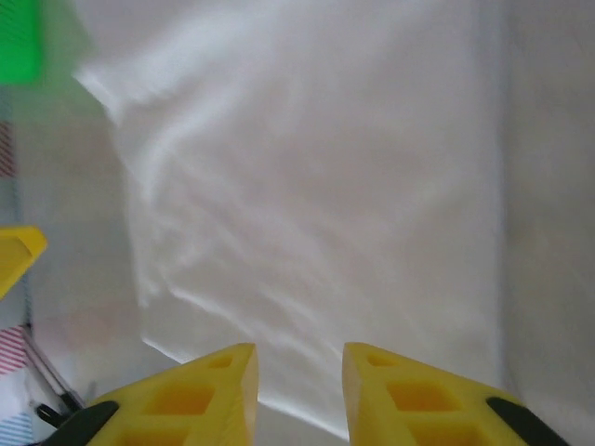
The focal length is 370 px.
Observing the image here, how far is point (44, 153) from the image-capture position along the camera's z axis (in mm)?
433

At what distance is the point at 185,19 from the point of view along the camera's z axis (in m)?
0.221

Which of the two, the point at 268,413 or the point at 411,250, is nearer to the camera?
the point at 411,250

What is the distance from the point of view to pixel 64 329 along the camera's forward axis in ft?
1.545

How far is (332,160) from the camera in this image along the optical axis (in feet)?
0.539

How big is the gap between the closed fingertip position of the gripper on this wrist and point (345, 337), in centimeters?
8.4

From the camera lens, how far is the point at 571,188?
0.110 meters

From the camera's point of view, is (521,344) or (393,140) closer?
(521,344)

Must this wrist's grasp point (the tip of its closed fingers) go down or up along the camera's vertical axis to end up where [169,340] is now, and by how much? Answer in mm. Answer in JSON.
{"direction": "down", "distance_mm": 56}

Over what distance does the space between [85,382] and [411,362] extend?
48.9cm

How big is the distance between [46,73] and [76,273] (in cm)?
22.1

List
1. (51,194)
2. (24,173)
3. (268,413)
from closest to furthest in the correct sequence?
1. (268,413)
2. (51,194)
3. (24,173)

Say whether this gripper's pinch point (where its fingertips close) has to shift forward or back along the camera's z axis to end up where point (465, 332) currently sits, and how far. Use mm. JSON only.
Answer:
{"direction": "forward", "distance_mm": 43}

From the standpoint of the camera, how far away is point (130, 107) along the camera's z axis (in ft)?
0.918

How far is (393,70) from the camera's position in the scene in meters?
0.141

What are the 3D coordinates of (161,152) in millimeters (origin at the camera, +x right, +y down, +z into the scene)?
(-93, -51, 258)

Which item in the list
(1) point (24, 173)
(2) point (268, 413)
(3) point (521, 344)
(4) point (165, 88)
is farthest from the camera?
(1) point (24, 173)

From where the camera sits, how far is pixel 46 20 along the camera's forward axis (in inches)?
14.59

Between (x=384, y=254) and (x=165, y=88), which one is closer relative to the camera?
(x=384, y=254)

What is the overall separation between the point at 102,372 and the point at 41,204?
0.755 ft

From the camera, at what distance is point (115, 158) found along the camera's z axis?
30.8 centimetres

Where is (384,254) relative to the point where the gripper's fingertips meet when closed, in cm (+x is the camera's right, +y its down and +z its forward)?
(3.7, -2.3, 6.1)

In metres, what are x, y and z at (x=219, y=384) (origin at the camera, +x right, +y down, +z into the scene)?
(-0.014, 0.031, 0.070)

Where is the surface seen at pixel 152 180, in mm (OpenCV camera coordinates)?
(-105, -32, 271)

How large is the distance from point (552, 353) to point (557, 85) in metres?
0.085

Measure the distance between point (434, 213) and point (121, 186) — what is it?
261 millimetres

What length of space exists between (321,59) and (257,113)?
0.149ft
